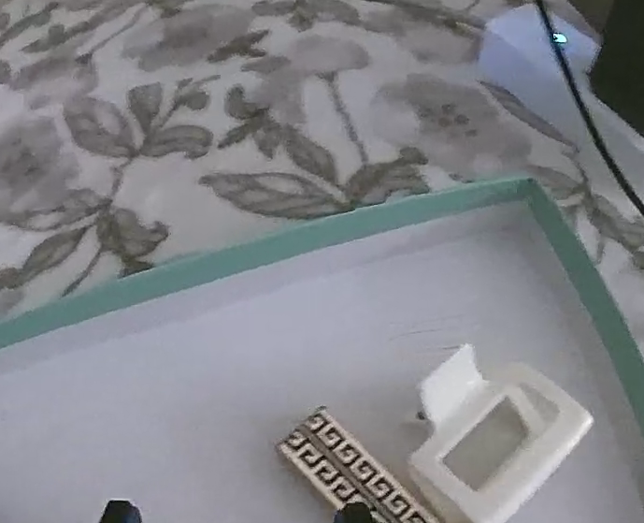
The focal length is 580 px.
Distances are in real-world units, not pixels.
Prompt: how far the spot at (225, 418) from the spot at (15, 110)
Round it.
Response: approx. 22 cm

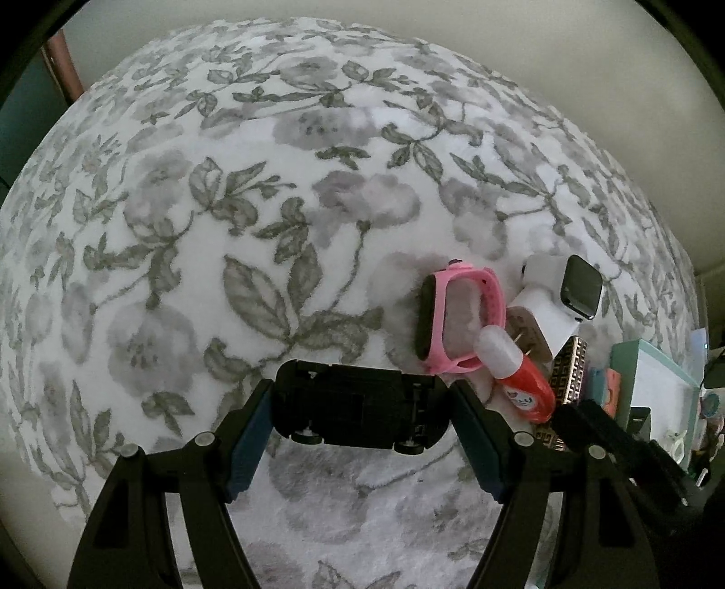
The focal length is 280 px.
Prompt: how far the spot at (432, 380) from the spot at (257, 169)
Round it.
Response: approx. 16 cm

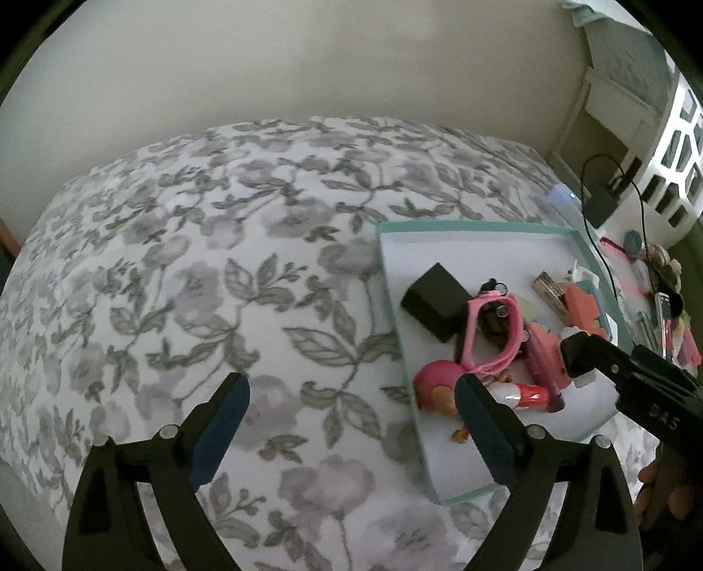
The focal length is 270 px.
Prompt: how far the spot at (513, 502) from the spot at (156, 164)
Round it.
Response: approx. 57 cm

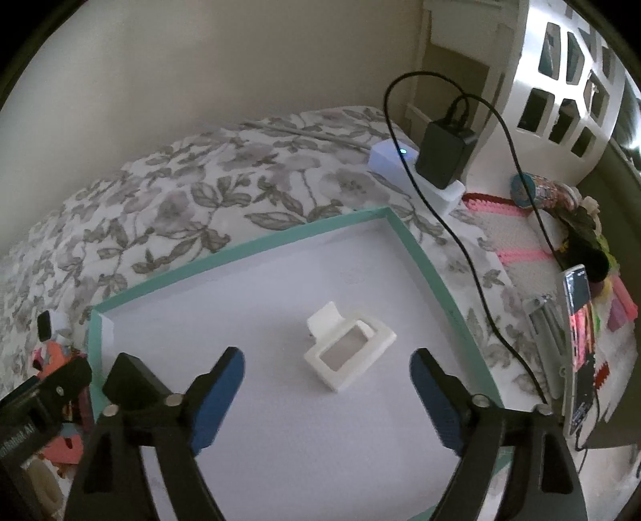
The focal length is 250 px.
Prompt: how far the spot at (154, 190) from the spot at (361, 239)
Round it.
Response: approx. 28 cm

